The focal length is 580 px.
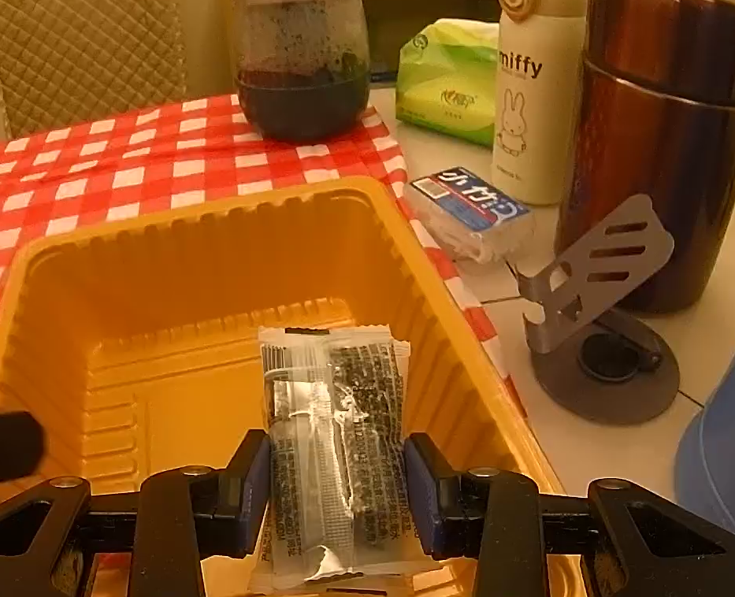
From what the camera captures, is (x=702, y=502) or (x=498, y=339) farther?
(x=498, y=339)

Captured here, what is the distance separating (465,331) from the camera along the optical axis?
0.774 feet

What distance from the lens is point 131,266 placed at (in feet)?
1.03

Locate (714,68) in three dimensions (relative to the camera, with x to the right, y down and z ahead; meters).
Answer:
(0.178, -0.117, 0.247)

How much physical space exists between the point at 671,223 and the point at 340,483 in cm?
26.0

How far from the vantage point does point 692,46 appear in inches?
9.67

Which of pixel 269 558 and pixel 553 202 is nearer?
pixel 269 558

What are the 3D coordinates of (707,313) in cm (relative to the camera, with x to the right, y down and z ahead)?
(22.3, 0.9, 33.9)

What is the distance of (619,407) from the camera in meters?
0.28

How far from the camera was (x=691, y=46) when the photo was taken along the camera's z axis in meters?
0.25

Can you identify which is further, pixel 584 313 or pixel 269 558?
pixel 584 313

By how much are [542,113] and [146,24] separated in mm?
962

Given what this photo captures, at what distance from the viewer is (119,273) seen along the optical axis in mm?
312

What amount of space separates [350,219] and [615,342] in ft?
0.55

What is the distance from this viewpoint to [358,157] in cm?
49.0

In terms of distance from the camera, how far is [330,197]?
330 millimetres

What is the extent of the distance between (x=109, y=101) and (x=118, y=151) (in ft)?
2.25
